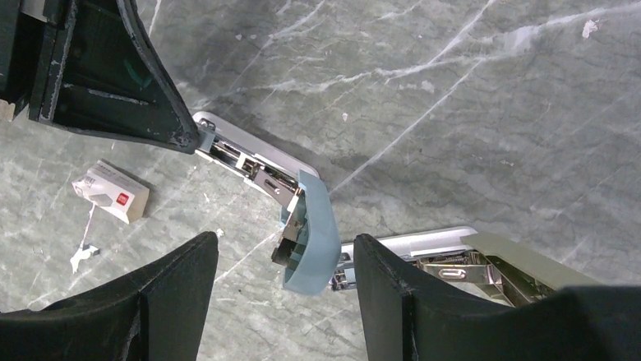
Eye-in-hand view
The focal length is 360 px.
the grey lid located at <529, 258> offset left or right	Right 11.4 cm.
